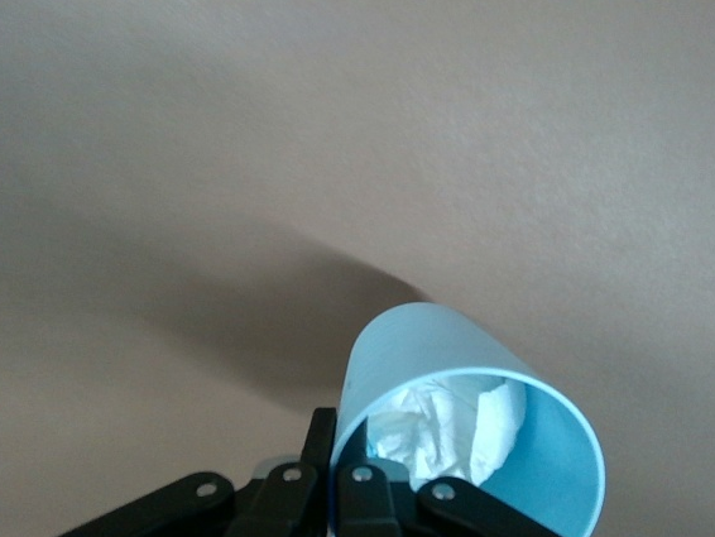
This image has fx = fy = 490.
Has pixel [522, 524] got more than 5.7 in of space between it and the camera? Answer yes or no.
No.
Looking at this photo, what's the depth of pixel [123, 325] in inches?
8.6 in from the camera.
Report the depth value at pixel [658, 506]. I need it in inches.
Maybe 10.1 in.
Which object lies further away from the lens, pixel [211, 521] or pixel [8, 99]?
That would be pixel [8, 99].
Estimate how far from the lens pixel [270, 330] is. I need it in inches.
It's 8.7 in away.
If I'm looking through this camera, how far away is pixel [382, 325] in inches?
Roughly 7.6 in from the viewpoint.
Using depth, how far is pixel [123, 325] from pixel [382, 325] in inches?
approx 4.6 in
